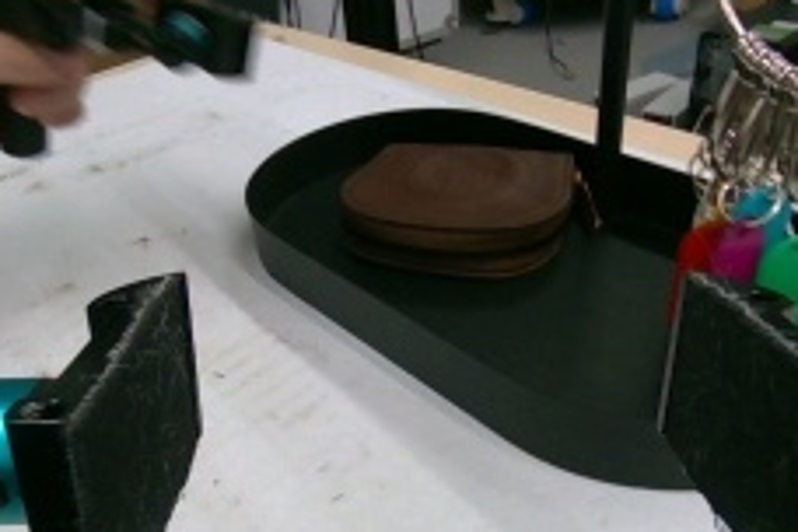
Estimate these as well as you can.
Side to side, the width of the brown wallet at 456,208 is about 0.100 m.
Relative to the camera, the brown wallet at 456,208 sits at a depth of 0.340 m.
